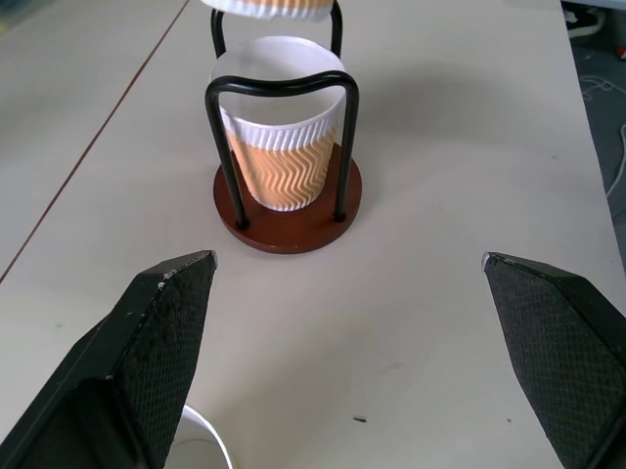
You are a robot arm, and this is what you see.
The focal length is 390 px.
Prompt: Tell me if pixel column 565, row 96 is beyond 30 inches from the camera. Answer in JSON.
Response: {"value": false}

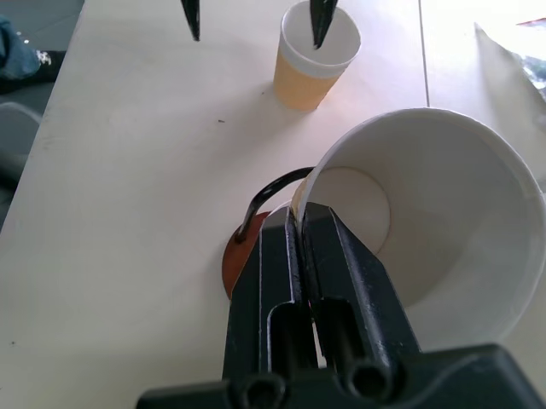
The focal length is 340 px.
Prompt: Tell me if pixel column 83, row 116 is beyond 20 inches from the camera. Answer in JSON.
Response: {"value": false}

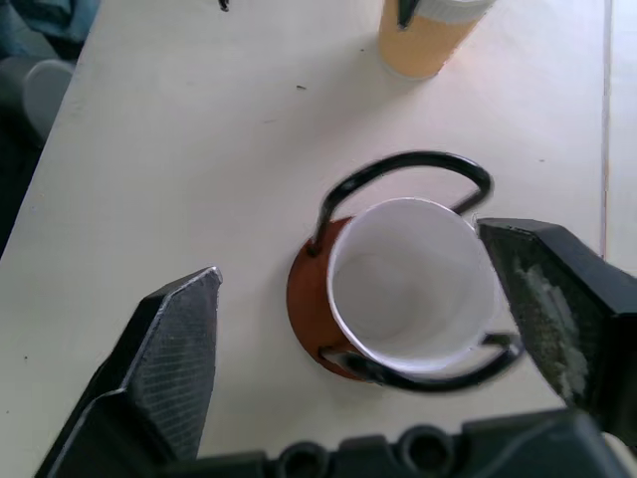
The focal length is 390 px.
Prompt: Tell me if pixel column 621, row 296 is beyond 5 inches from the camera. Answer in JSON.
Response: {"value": false}

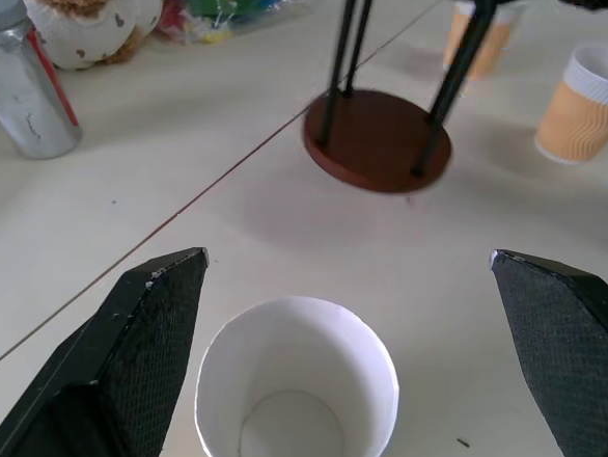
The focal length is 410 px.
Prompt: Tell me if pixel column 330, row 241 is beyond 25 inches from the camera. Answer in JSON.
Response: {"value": false}

